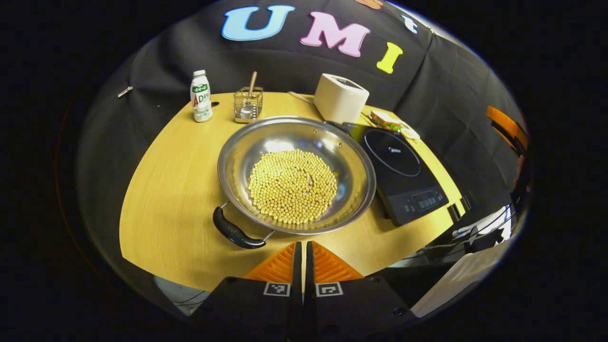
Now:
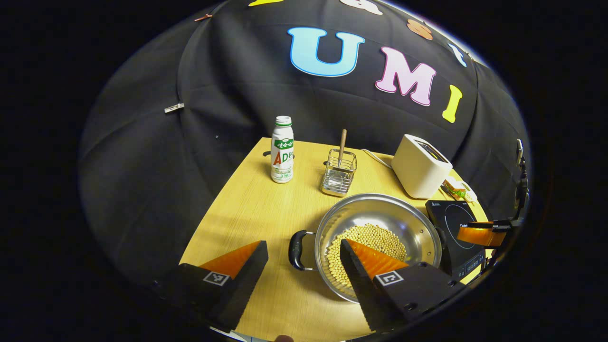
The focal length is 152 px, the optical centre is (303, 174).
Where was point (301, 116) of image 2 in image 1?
[230, 74]
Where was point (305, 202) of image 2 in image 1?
[221, 132]
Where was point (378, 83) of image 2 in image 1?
[302, 39]
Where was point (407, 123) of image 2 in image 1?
[335, 70]
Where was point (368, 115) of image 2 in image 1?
[292, 65]
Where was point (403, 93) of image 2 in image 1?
[330, 46]
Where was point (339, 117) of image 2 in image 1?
[263, 69]
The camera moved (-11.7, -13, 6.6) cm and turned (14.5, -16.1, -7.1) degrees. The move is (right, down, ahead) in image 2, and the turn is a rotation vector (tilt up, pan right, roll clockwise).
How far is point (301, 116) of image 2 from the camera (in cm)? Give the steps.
In image 1: (230, 74)
Lens distortion: too large to triangulate
Depth ≈ 64.4 cm
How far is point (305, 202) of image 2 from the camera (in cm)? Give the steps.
In image 1: (221, 132)
Lens distortion: too large to triangulate
Depth ≈ 37.2 cm
